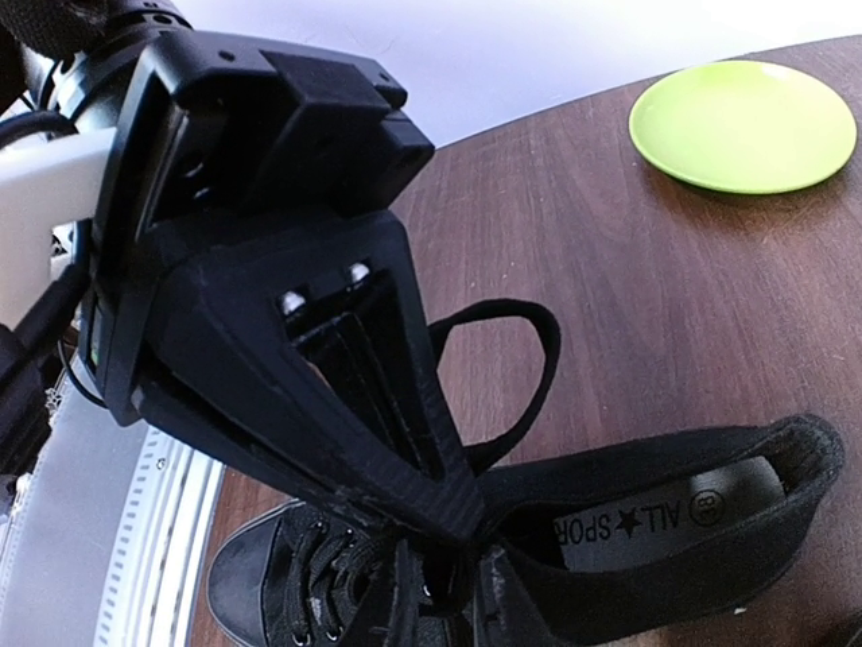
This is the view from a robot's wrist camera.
Would someone who claims the shoe at <641, 535> lies right of the image centre be mistaken?
=> no
Once the photo is flipped left to right, which side of the frame holds the shoe at <641, 535>, left or right?
=> left
